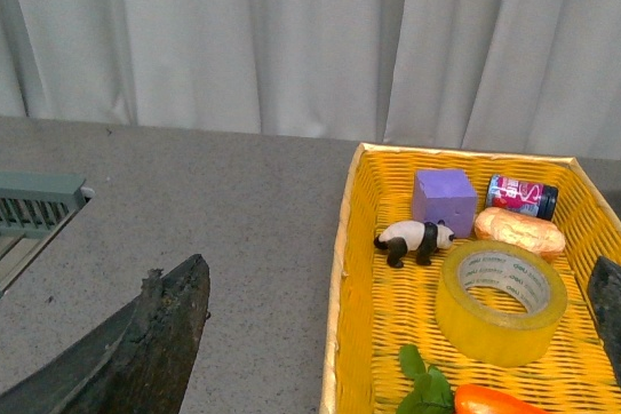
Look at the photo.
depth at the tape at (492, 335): 0.374 metres
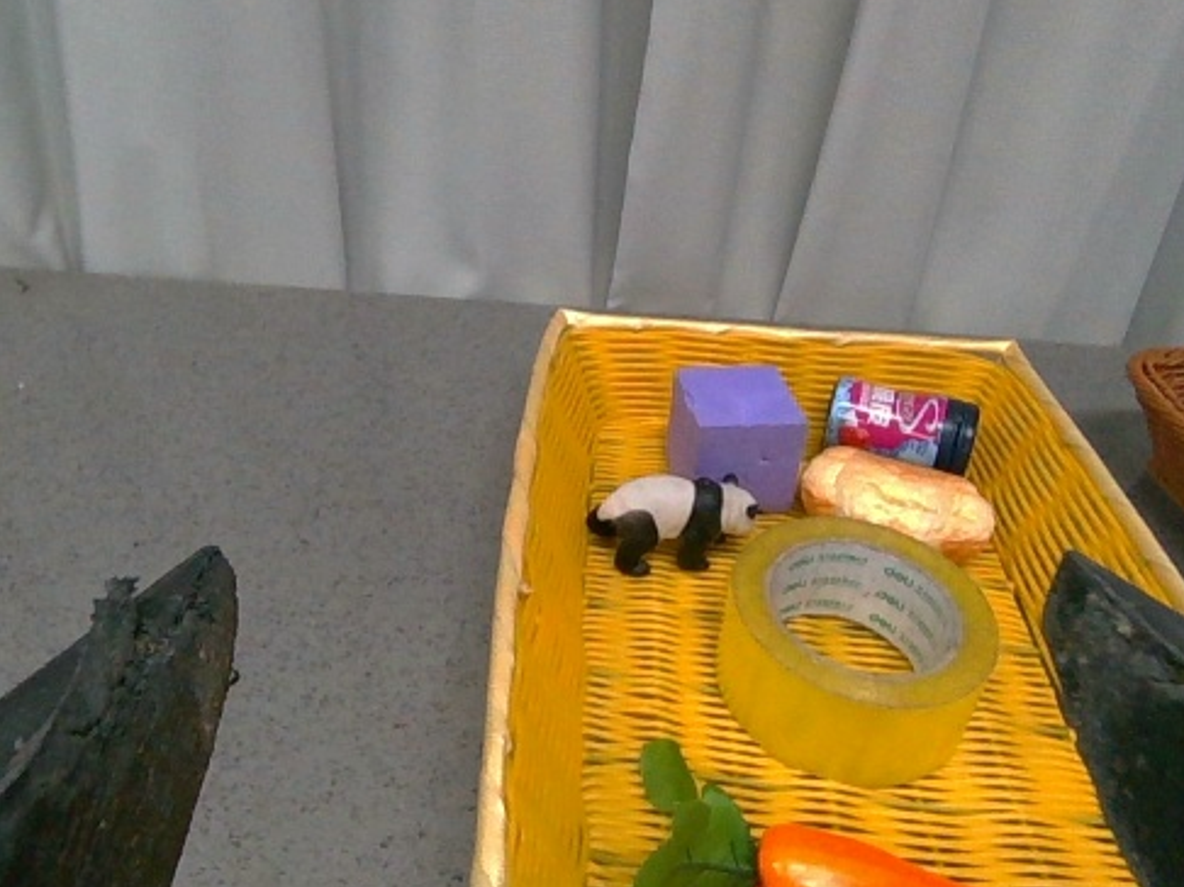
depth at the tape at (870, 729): 0.371 metres
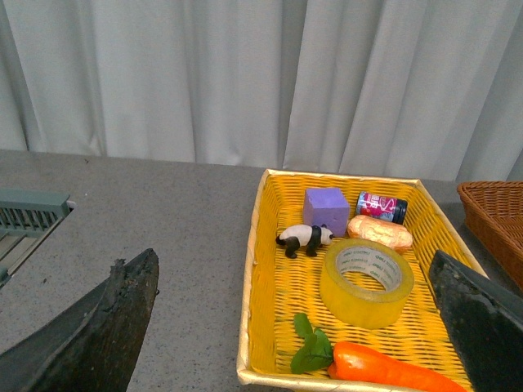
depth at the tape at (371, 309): 0.371 metres
